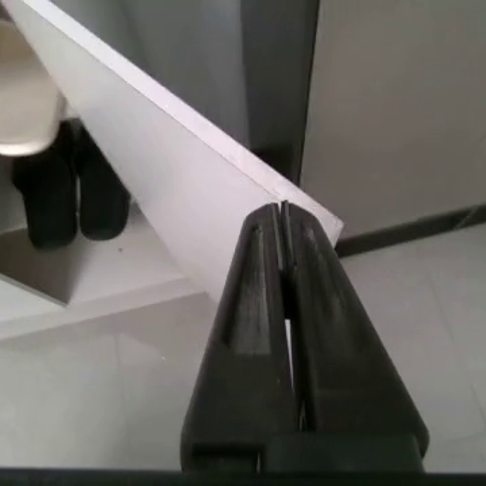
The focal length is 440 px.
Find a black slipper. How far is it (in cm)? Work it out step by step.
Pixel: (42, 174)
Edges: (19, 190), (74, 185)
Size in pixels = √((74 − 19)² + (190 − 185)²) = 55 px
Real size ≈ 8.7 cm
Distance from the camera = focal length × real size ÷ size in pixels = 440 × 8.7 ÷ 55 = 69.6 cm
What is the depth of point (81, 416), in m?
1.032
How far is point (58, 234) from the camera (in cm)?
71.5
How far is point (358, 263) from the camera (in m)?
1.099
